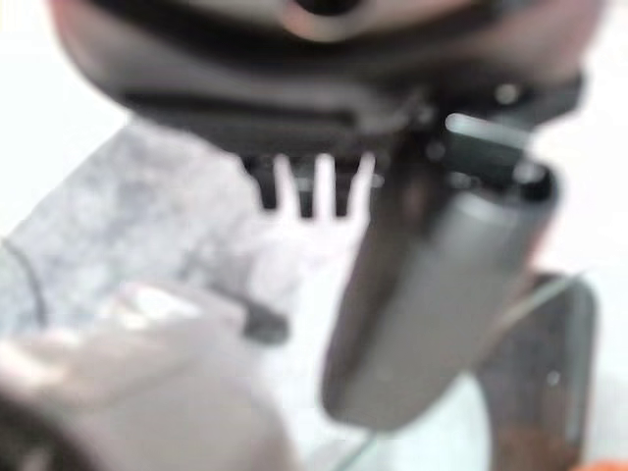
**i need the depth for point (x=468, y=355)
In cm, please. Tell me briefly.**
The depth of point (x=468, y=355) is 6.9 cm.

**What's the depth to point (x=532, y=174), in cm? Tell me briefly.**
The distance between the lens and point (x=532, y=174) is 5.1 cm.

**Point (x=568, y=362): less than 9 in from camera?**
no

